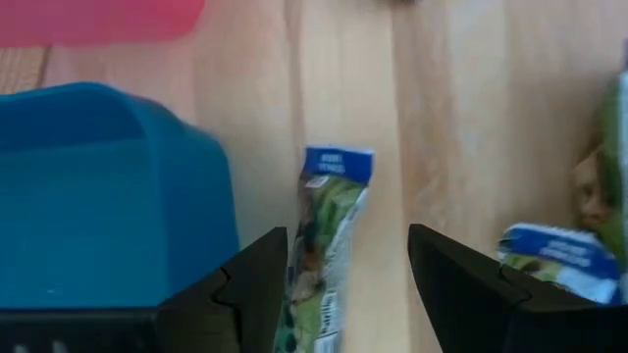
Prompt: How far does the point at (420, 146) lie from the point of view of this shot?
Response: 14.2 centimeters

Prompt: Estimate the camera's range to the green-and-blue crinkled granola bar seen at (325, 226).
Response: 12.7 centimeters

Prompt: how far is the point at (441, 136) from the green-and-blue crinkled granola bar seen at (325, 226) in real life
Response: 6.6 centimeters

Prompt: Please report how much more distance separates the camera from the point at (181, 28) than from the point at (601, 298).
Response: 4.3 centimeters

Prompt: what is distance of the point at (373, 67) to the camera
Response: 14.1 centimeters

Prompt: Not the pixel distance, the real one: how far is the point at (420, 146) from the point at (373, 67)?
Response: 4.1 centimeters

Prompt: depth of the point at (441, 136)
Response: 14.0 centimeters

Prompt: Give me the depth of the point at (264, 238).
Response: 9.4 centimeters

